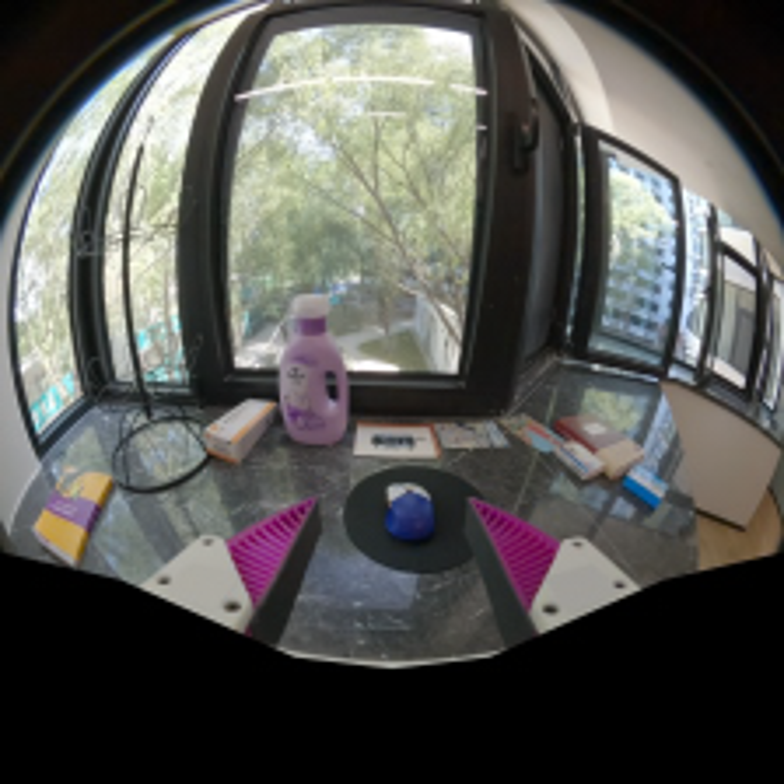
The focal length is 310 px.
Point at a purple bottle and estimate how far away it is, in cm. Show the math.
Location: (309, 411)
Opposite edges: (281, 369), (344, 369)
Span in pixels = 344 - 281 = 63 px
Actual span ≈ 11.1 cm
Distance from the camera = focal length · actual span / span in pixels = 310 · 11.1 / 63 = 54.6 cm
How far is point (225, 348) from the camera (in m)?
0.617
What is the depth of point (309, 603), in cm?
27.4
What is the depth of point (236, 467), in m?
0.481
